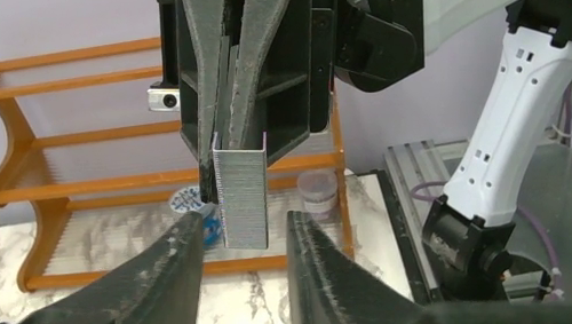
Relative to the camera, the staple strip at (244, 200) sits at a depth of 0.13m.
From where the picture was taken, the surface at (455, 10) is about 0.34m away.
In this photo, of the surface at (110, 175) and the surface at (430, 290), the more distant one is the surface at (110, 175).
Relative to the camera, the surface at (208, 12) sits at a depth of 0.16m.
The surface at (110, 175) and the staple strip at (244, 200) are 0.75m apart.
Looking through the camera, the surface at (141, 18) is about 0.71m away.
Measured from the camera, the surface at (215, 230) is 0.73m away.
